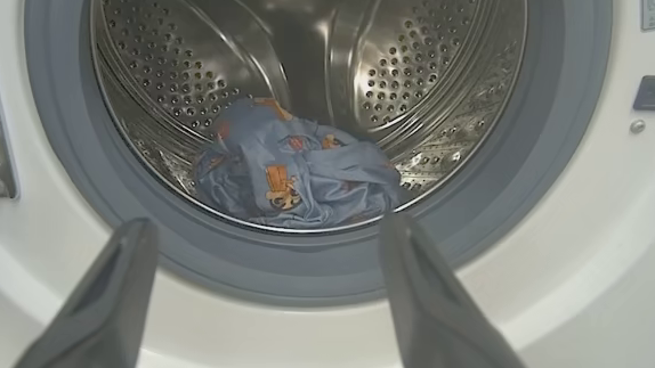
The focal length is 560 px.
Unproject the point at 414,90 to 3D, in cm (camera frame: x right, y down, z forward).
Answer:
(10.0, -10.8, 64.5)

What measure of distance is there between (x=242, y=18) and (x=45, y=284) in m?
0.35

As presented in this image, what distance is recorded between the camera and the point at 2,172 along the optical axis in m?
0.30

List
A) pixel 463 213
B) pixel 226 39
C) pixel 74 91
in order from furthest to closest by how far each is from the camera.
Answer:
1. pixel 226 39
2. pixel 463 213
3. pixel 74 91

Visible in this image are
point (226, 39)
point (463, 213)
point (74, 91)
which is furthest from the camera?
point (226, 39)

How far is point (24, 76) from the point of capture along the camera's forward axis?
283 millimetres

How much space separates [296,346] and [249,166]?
14.3 centimetres

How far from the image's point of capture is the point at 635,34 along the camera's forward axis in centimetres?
31.2

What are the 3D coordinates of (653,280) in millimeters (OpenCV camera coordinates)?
(213, 63, 386)

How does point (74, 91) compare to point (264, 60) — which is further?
point (264, 60)

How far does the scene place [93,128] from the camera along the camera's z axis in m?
0.30

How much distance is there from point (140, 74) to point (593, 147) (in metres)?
0.44

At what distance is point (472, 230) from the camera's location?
372mm

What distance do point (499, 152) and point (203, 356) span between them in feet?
0.82

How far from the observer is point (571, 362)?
1.376ft

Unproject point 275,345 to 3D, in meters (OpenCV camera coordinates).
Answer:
(-0.038, 0.115, 0.407)

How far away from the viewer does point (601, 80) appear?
326 millimetres

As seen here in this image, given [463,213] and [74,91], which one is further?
[463,213]

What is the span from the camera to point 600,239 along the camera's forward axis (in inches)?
15.08

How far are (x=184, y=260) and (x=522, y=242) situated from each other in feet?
0.73

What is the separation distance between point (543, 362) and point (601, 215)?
0.12 meters

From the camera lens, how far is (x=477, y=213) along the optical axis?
0.37 m
